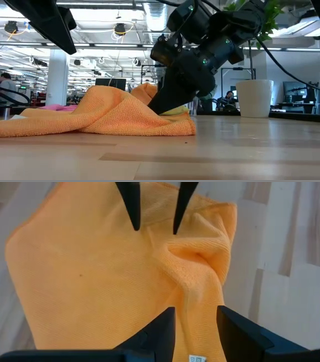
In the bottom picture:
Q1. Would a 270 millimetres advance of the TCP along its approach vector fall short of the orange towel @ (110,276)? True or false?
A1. false

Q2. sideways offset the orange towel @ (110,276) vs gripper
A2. 0.096 metres to the left

